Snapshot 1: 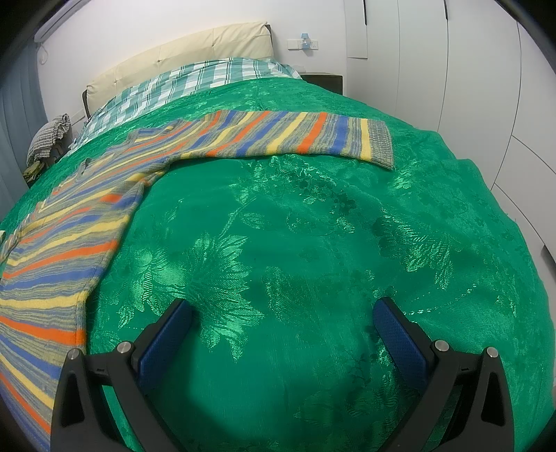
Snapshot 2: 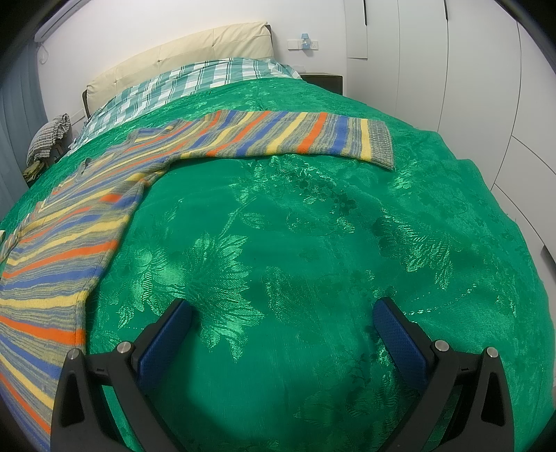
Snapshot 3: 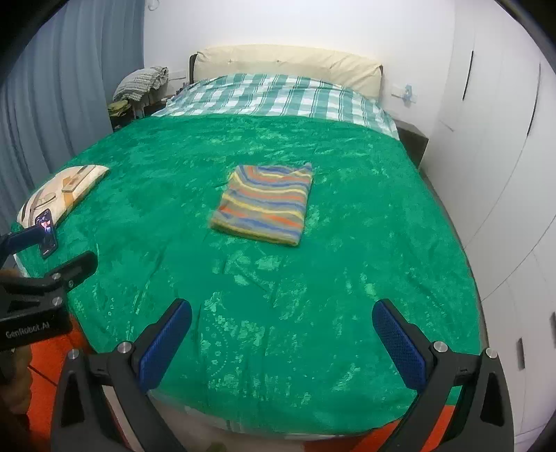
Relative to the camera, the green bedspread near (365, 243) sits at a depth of 0.459 m.
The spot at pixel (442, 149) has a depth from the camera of 1.594 m.
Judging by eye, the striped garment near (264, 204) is 0.523 m from the camera.
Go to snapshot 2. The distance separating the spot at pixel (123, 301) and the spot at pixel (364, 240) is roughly 0.160 m.
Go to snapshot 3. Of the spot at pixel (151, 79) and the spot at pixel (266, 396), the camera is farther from the spot at pixel (151, 79).
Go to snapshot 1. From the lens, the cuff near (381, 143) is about 0.207 m away.
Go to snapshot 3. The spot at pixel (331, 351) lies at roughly 0.294 m from the camera.
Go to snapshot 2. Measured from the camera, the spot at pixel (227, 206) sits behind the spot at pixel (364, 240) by 0.034 m.
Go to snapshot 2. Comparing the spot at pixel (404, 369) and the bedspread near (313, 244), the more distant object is the bedspread near (313, 244).
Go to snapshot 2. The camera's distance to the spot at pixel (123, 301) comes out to 0.106 m.
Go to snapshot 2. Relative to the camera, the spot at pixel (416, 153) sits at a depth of 0.204 m.
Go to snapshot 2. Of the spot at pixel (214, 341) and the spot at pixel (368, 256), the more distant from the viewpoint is the spot at pixel (368, 256).
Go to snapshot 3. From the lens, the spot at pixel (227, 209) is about 0.492 m away.
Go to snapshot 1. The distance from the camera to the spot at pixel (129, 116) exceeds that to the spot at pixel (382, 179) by 0.808 m.
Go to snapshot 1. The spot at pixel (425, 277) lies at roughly 0.103 m from the camera.
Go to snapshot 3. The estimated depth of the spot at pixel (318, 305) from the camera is 0.352 m.
